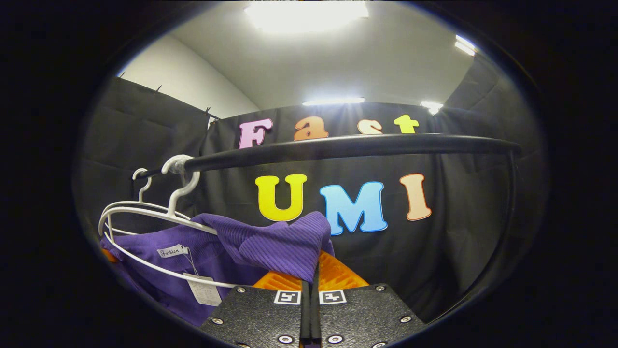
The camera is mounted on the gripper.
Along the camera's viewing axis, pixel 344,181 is 93.5 centimetres out.
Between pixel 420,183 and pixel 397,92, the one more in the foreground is pixel 420,183.
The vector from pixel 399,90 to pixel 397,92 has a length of 8.0 centimetres.
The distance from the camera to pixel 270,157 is 12.9 centimetres.
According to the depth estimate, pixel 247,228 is 13.1 centimetres from the camera.
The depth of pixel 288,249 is 10.8 centimetres.
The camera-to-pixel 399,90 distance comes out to 239.3 centimetres.
